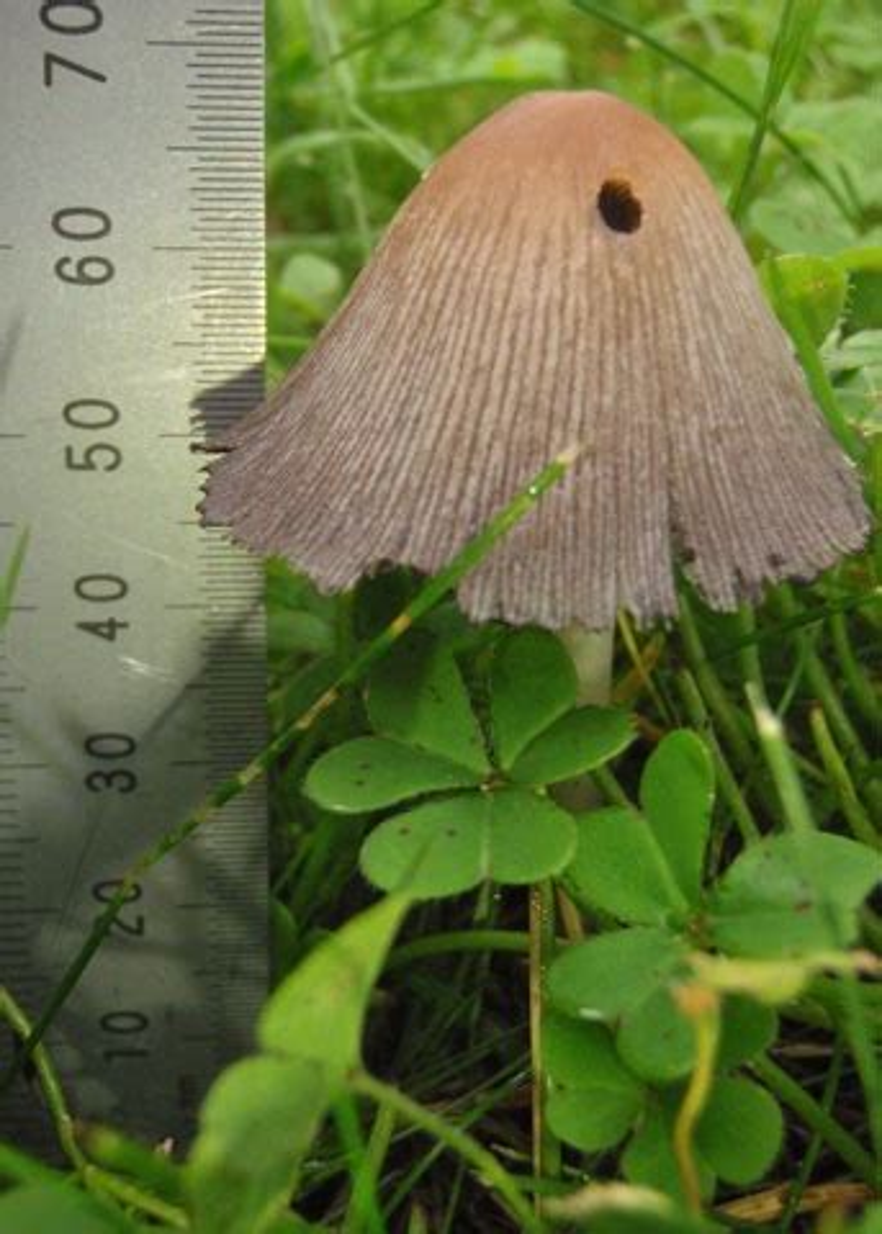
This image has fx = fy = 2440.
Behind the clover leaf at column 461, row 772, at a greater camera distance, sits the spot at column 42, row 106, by 3 centimeters.
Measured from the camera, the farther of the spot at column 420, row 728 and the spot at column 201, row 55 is the spot at column 201, row 55.
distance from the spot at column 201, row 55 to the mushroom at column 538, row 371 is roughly 5 centimeters
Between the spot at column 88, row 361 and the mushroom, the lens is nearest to the mushroom.
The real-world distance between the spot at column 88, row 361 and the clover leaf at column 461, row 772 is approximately 5 centimeters.
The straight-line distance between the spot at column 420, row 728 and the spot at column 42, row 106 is 6 centimeters.
